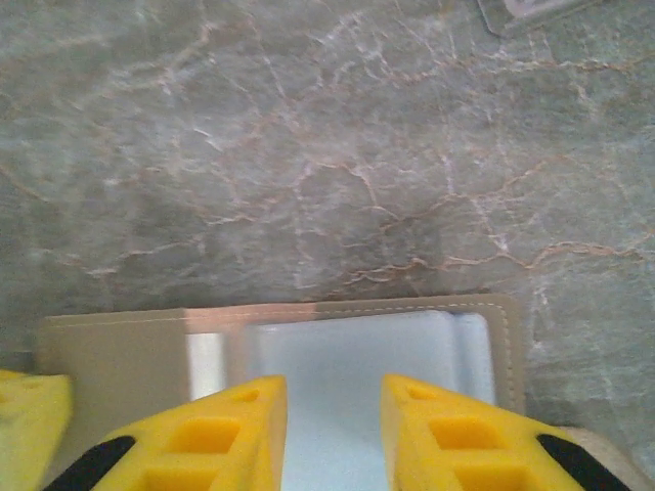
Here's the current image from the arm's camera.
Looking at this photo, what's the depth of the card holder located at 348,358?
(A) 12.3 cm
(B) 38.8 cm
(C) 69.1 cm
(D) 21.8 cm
A
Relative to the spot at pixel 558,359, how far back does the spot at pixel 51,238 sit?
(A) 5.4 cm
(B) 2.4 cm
B
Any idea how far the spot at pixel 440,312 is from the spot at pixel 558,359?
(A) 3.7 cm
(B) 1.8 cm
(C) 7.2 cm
A
